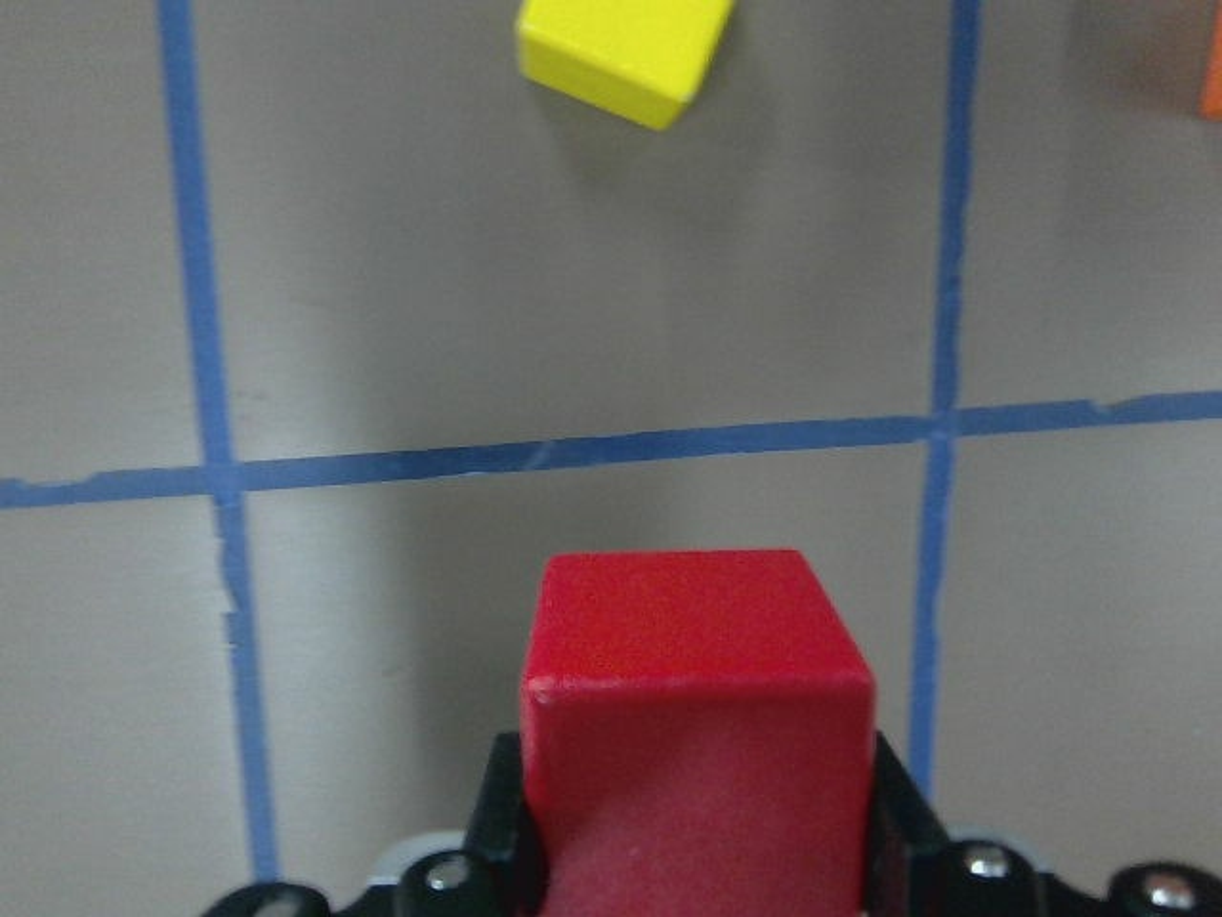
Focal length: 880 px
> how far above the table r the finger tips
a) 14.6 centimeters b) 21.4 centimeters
a
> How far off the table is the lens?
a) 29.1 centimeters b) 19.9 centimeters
a
